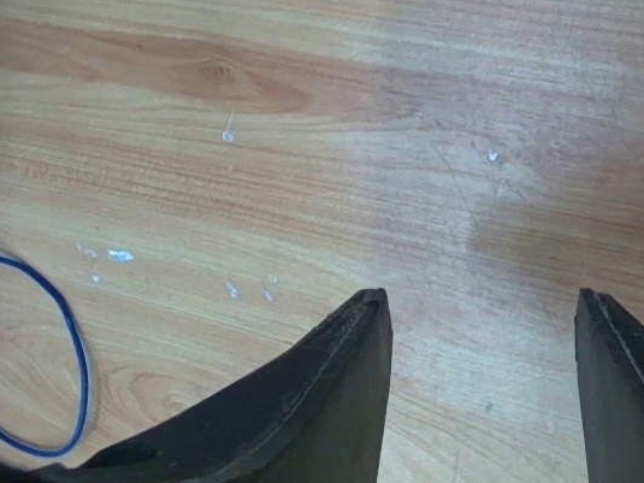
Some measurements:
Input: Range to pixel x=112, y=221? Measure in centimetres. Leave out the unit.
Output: 22.7
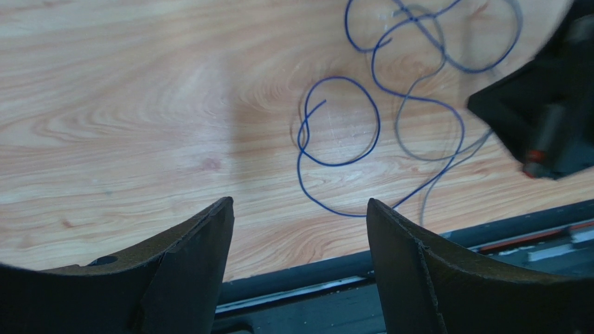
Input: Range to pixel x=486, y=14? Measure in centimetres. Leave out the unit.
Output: 25.7
